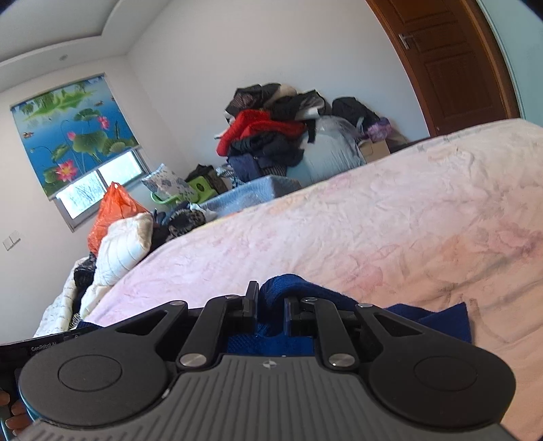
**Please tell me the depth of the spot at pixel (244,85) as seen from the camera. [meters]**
2.16

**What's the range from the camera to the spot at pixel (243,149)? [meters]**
1.71

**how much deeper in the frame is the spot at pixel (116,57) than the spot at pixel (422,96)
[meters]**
0.69

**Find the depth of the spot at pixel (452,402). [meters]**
0.03

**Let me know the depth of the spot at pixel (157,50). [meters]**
2.23

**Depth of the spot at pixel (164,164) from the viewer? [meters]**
2.72

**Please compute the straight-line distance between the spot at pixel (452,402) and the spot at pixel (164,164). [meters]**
3.07

